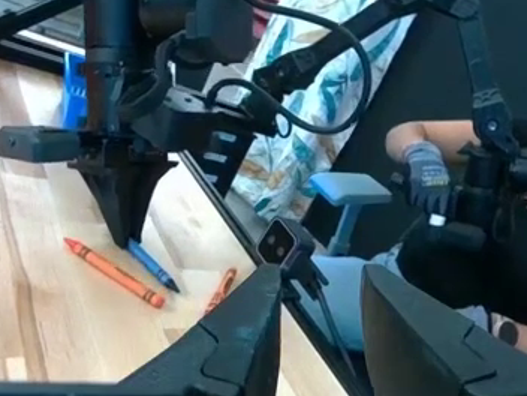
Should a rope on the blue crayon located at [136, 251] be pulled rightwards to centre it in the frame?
yes
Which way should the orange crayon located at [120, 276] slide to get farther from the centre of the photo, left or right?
left
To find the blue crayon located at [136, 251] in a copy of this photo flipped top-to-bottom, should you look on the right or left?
left
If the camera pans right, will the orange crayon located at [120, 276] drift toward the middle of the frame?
no
